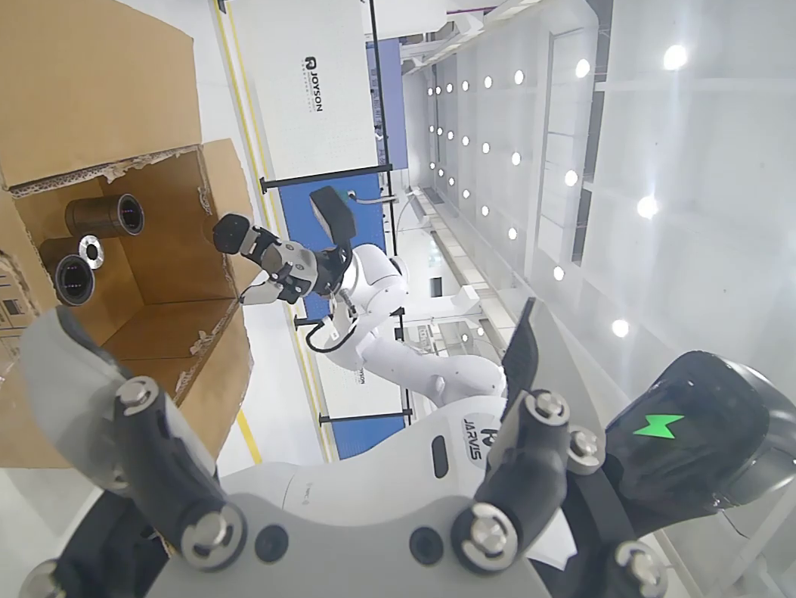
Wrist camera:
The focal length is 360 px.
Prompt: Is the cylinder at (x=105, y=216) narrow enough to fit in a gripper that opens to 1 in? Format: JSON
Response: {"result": false}

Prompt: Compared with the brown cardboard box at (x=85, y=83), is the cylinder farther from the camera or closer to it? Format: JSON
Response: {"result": "farther"}

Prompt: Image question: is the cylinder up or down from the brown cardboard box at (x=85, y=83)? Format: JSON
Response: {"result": "down"}

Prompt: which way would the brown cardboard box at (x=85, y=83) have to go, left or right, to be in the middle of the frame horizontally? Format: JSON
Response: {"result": "right"}

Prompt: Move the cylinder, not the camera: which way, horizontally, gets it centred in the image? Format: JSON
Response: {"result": "right"}

